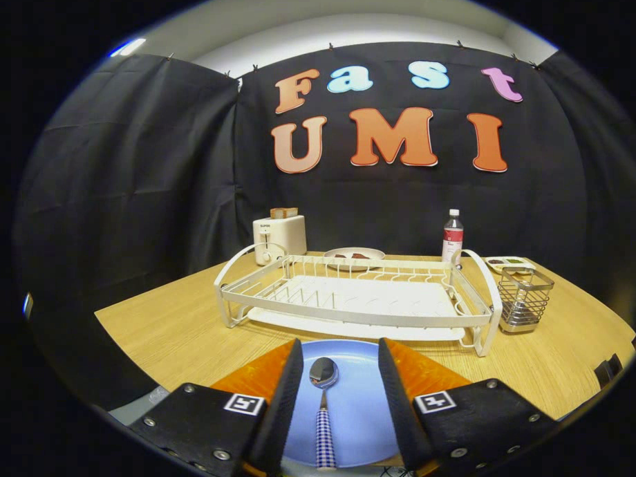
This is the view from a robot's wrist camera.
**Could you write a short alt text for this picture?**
A fisheye view from a gripper shows a spoon on a blue plate in front of a white dish rack on a wooden table.

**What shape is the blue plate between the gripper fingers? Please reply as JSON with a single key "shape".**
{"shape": "round"}

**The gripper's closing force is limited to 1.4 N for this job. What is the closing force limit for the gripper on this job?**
The gripper's closing force is limited to 1.4 N.

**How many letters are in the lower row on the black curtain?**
Three letters

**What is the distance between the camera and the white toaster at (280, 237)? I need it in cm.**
67 centimetres or so.

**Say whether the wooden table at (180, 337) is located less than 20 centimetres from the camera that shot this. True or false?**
false

